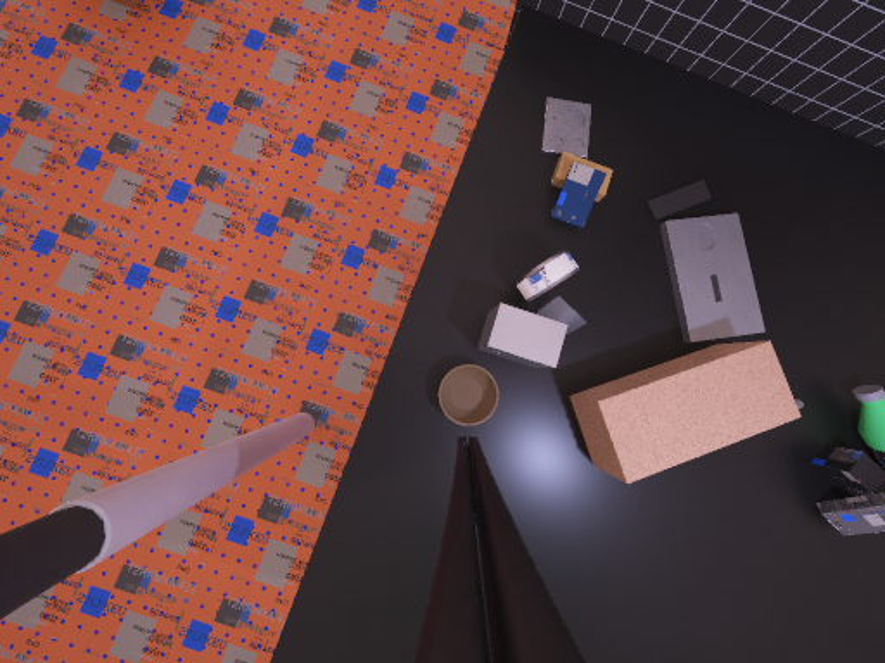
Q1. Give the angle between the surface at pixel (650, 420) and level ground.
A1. 0°.

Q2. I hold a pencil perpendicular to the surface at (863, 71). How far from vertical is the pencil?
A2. 90°.

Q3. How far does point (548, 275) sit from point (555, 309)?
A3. 0.067 m.

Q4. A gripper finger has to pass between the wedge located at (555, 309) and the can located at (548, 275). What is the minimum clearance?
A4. 0.015 m.

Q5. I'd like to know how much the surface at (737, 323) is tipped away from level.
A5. 0°.

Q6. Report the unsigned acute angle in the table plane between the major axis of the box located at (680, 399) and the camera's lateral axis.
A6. 18°.

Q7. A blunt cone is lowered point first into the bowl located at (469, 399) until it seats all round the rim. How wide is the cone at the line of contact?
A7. 0.080 m.

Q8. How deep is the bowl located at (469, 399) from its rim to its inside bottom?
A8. 0.025 m.

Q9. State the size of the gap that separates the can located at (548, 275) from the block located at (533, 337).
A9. 0.027 m.

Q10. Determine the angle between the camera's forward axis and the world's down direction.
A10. 7°.

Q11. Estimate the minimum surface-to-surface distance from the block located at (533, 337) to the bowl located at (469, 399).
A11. 0.026 m.

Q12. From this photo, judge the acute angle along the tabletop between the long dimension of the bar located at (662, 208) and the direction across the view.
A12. 23°.

